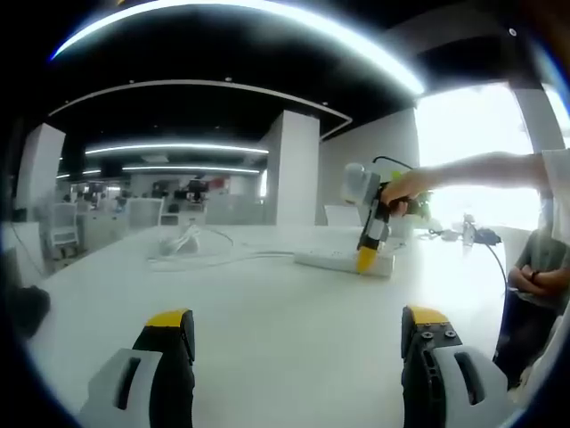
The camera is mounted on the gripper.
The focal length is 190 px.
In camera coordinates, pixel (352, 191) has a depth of one foot.
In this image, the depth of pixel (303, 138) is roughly ten feet.
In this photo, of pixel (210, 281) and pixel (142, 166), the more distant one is pixel (142, 166).
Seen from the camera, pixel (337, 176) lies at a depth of nine feet.
